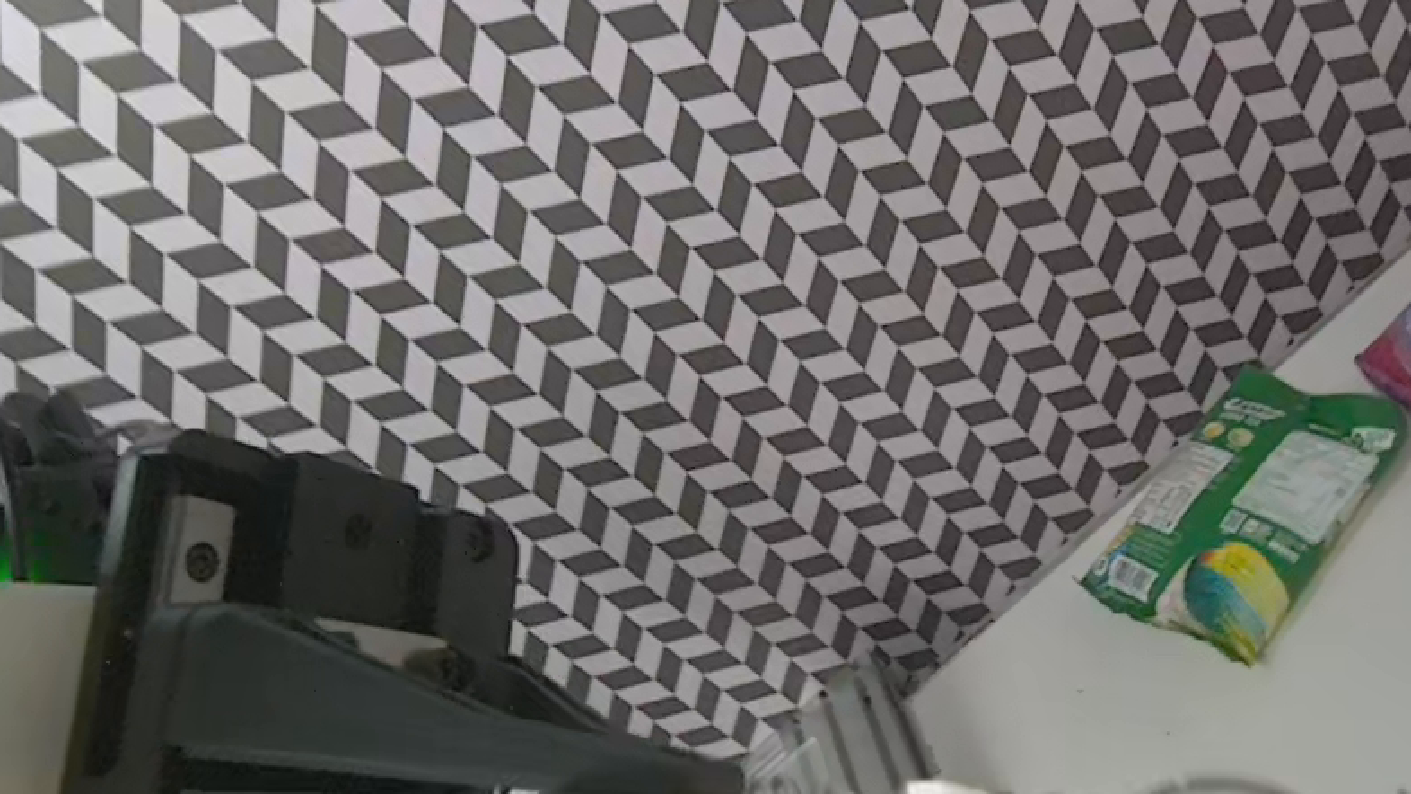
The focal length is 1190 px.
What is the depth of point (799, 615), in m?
0.784
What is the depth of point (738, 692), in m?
0.804
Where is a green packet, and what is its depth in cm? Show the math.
Position in the image: (1259, 487)
Endpoints: (1164, 624), (1325, 395)
Span in pixels = √((1325 - 1164)² + (624 - 395)²) = 280 px
Real span ≈ 15.3 cm
Distance from the camera = focal length · real span / span in pixels = 1190 · 15.3 / 280 = 65.0 cm
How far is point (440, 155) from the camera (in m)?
0.602
